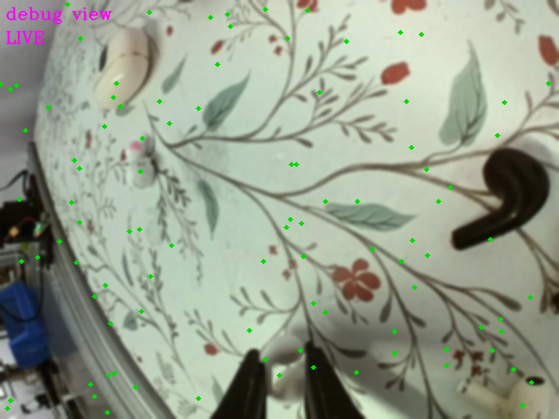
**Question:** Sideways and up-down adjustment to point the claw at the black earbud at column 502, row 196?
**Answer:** Go 5.2 cm to the right and 6.5 cm up.

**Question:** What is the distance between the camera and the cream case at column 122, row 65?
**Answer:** 13.9 cm or so.

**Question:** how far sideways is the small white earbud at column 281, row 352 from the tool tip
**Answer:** About 0.1 cm to the left.

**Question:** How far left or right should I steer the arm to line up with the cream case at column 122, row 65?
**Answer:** My estimate is 9.0 cm to the left.

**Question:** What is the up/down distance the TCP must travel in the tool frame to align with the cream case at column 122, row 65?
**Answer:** Go 10.1 cm up.

